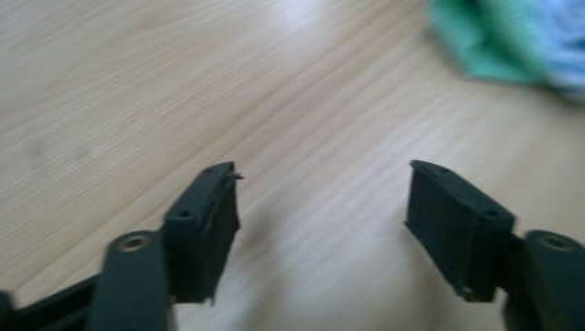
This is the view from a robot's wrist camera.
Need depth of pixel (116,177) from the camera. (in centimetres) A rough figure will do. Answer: 14 centimetres
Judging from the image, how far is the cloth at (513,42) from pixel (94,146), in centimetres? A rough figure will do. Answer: 20 centimetres
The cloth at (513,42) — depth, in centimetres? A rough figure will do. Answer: 13 centimetres
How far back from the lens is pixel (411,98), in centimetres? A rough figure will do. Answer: 14 centimetres
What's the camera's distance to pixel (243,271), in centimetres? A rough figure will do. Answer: 11 centimetres
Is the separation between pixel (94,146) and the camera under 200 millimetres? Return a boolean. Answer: true
